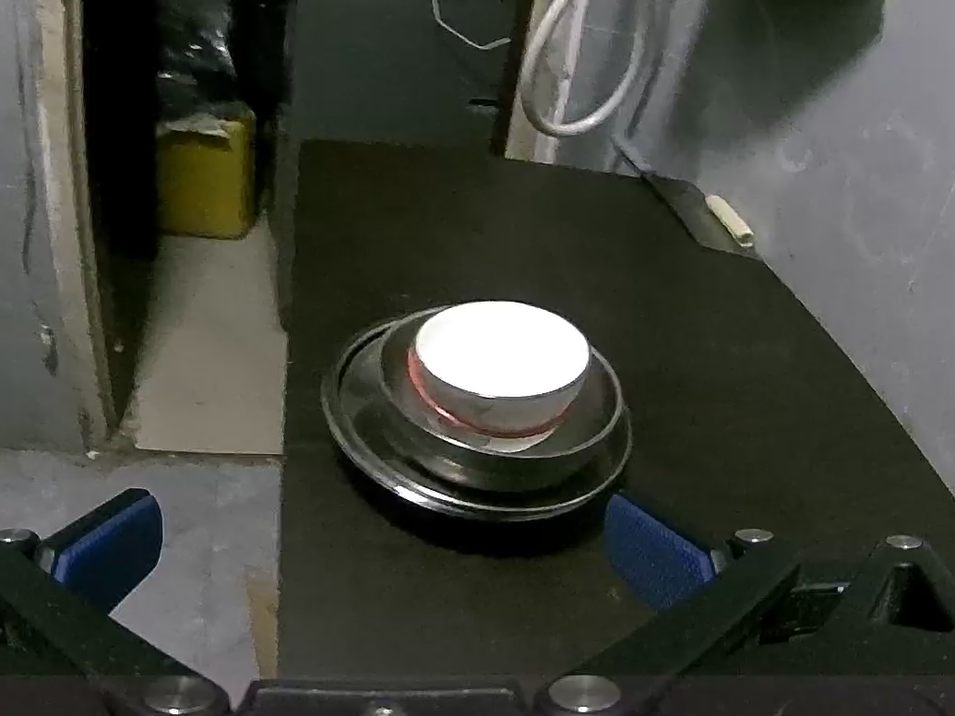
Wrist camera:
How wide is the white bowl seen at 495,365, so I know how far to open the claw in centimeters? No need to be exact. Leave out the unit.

8

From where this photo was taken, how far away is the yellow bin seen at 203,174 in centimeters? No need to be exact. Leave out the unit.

180

